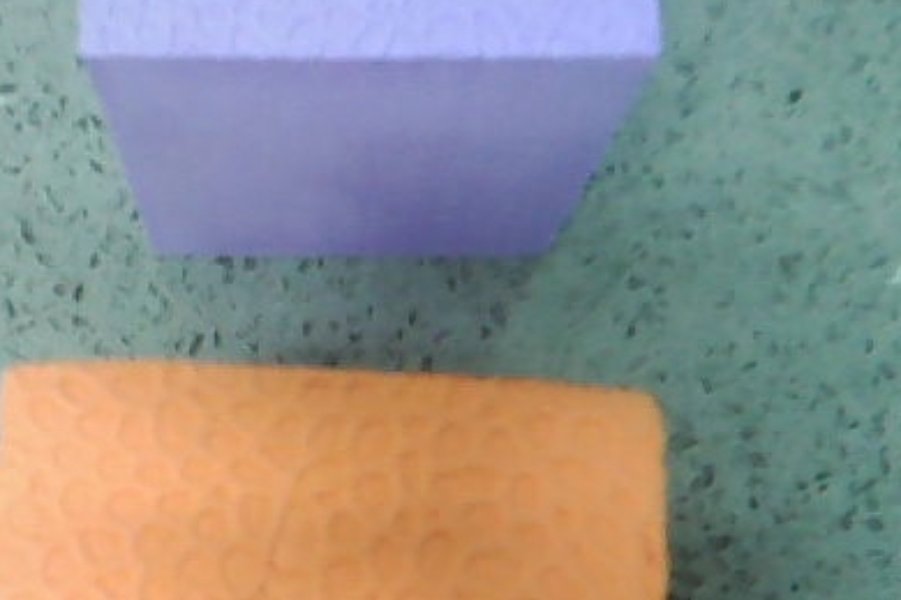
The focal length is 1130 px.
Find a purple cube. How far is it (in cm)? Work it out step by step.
Location: (343, 63)
Edges: (88, 66), (650, 66)
Size in the image = 650 − 88 = 562 px
Real size ≈ 5.9 cm
Distance from the camera = focal length × real size / size in the image = 1130 × 5.9 / 562 = 11.9 cm
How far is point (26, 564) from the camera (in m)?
0.09
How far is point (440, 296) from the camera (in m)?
0.17
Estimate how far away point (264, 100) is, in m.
0.13
